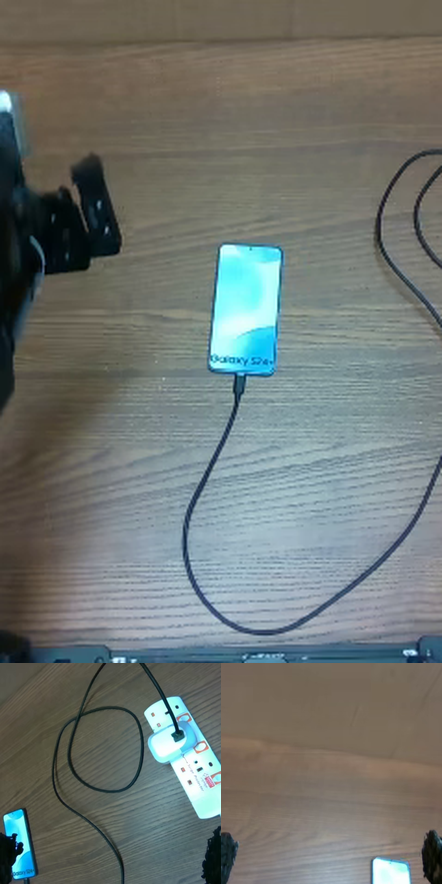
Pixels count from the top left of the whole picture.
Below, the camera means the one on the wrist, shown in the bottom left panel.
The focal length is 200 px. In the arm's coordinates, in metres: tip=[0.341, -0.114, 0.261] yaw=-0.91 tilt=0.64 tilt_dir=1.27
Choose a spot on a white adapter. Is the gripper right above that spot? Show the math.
White adapter: pixel (163, 748)
Spot straight below the gripper: (174, 804)
Offset right in the picture ≈ -0.008 m
Offset up in the picture ≈ 0.090 m
Picture right, in the arm's axes = (cos(yaw), sin(yaw)) = (cos(-0.91), sin(-0.91)) = (0.614, -0.790)
Picture up, in the arm's axes = (-sin(yaw), cos(yaw)) = (0.790, 0.614)
Move = offset right × picture right + offset up × picture up = -0.008 × (0.614, -0.790) + 0.090 × (0.790, 0.614) = (0.066, 0.062) m
Goal = tip + move = (0.341, -0.114) + (0.066, 0.062) = (0.407, -0.052) m
Length of the move = √(0.066² + 0.062²) = 0.091 m
Lined up (within 0.02 m)? 0.091 ≥ 0.02, so no
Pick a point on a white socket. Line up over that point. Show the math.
White socket: pixel (200, 783)
Spot straight below the gripper: (174, 804)
Offset right in the picture ≈ 0.042 m
Offset up in the picture ≈ 0.037 m
Picture right, in the arm's axes = (cos(yaw), sin(yaw)) = (cos(-0.91), sin(-0.91)) = (0.614, -0.790)
Picture up, in the arm's axes = (-sin(yaw), cos(yaw)) = (0.790, 0.614)
Move = offset right × picture right + offset up × picture up = 0.042 × (0.614, -0.790) + 0.037 × (0.790, 0.614) = (0.055, -0.010) m
Goal = tip + move = (0.341, -0.114) + (0.055, -0.010) = (0.396, -0.124) m
Length of the move = √(0.055² + (-0.010)²) = 0.056 m
Lined up already (within 0.02 m)? 0.056 ≥ 0.02, so no
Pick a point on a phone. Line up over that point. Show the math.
Phone: pixel (27, 858)
Spot straight below the gripper: (174, 804)
Offset right in the picture ≈ -0.328 m
Offset up in the picture ≈ -0.137 m
Picture right, in the arm's axes = (cos(yaw), sin(yaw)) = (cos(-0.91), sin(-0.91)) = (0.614, -0.790)
Picture up, in the arm's axes = (-sin(yaw), cos(yaw)) = (0.790, 0.614)
Move = offset right × picture right + offset up × picture up = -0.328 × (0.614, -0.790) + (-0.137) × (0.790, 0.614) = (-0.310, 0.175) m
Goal = tip + move = (0.341, -0.114) + (-0.310, 0.175) = (0.031, 0.061) m
Length of the move = √((-0.310)² + 0.175²) = 0.356 m
Lined up already (within 0.02 m)? 0.356 ≥ 0.02, so no
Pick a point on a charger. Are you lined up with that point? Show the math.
Charger: pixel (102, 790)
Spot straight below the gripper: (174, 804)
Offset right in the picture ≈ -0.139 m
Offset up in the picture ≈ 0.023 m
Picture right, in the arm's axes = (cos(yaw), sin(yaw)) = (cos(-0.91), sin(-0.91)) = (0.614, -0.790)
Picture up, in the arm's axes = (-sin(yaw), cos(yaw)) = (0.790, 0.614)
Move = offset right × picture right + offset up × picture up = -0.139 × (0.614, -0.790) + 0.023 × (0.790, 0.614) = (-0.067, 0.124) m
Goal = tip + move = (0.341, -0.114) + (-0.067, 0.124) = (0.274, 0.010) m
Length of the move = √((-0.067)² + 0.124²) = 0.141 m
Lined up (within 0.02 m)? 0.141 ≥ 0.02, so no
